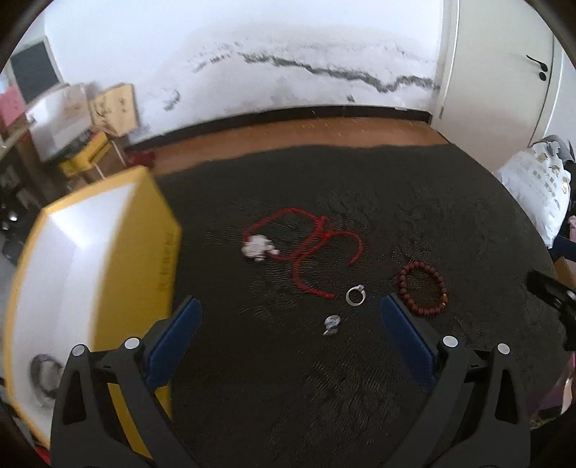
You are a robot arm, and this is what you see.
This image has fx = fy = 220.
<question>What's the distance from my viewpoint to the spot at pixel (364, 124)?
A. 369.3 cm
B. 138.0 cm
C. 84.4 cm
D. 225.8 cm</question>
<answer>B</answer>
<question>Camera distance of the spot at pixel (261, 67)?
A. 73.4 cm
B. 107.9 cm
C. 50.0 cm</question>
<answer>B</answer>
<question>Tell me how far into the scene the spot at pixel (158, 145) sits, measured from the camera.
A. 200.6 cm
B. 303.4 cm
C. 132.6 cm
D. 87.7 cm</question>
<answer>C</answer>
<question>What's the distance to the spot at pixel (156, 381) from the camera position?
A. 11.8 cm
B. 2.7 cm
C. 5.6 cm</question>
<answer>C</answer>
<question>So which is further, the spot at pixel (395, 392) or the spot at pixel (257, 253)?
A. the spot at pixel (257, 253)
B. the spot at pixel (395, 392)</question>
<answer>A</answer>
